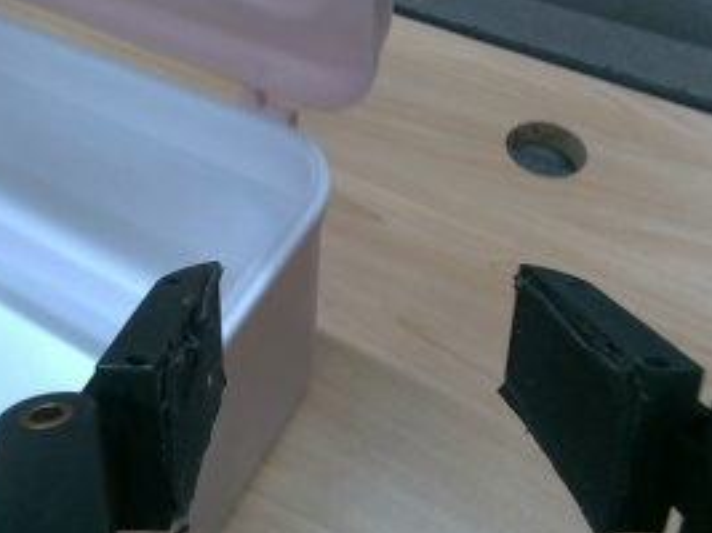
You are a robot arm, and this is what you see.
The range from the camera to the point at (278, 507) is 236mm.
The point at (337, 310) is more remote from the camera than the point at (310, 51) by 128mm.
The range from the camera to the point at (633, 137) is 375mm.
The point at (25, 206) is at a depth of 192mm.
Of the point at (70, 209) and the point at (273, 529), nearest the camera position is the point at (70, 209).
A straight line from the point at (278, 507) to the point at (337, 310) would be 99mm long.
